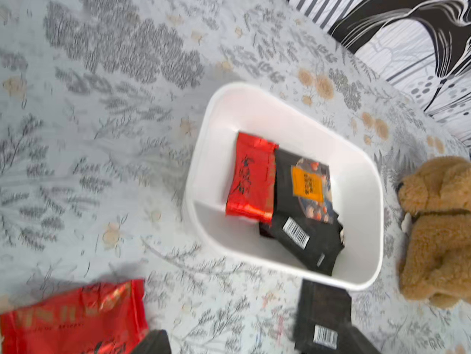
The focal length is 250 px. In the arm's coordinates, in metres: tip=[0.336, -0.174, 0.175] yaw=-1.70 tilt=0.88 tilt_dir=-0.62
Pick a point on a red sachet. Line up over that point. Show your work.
Red sachet: pixel (68, 337)
Spot straight below the gripper: (160, 299)
Offset right in the picture ≈ -0.066 m
Offset up in the picture ≈ -0.019 m
Picture right, in the arm's axes = (cos(yaw), sin(yaw)) = (cos(-1.70), sin(-1.70)) = (-0.129, -0.992)
Picture up, in the arm's axes = (-sin(yaw), cos(yaw)) = (0.992, -0.129)
Move = offset right × picture right + offset up × picture up = -0.066 × (-0.129, -0.992) + (-0.019) × (0.992, -0.129) = (-0.010, 0.068) m
Target = tip + move = (0.336, -0.174) + (-0.010, 0.068) = (0.326, -0.106) m
Length of the move = √((-0.010)² + 0.068²) = 0.069 m
Lined up before moving (within 0.02 m)? 0.069 ≥ 0.02, so no
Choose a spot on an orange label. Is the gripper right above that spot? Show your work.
Orange label: pixel (307, 182)
Spot straight below the gripper: (160, 299)
Offset right in the picture ≈ 0.160 m
Offset up in the picture ≈ 0.125 m
Picture right, in the arm's axes = (cos(yaw), sin(yaw)) = (cos(-1.70), sin(-1.70)) = (-0.129, -0.992)
Picture up, in the arm's axes = (-sin(yaw), cos(yaw)) = (0.992, -0.129)
Move = offset right × picture right + offset up × picture up = 0.160 × (-0.129, -0.992) + 0.125 × (0.992, -0.129) = (0.103, -0.175) m
Target = tip + move = (0.336, -0.174) + (0.103, -0.175) = (0.439, -0.349) m
Length of the move = √(0.103² + (-0.175)²) = 0.203 m
Lined up (within 0.02 m)? 0.203 ≥ 0.02, so no
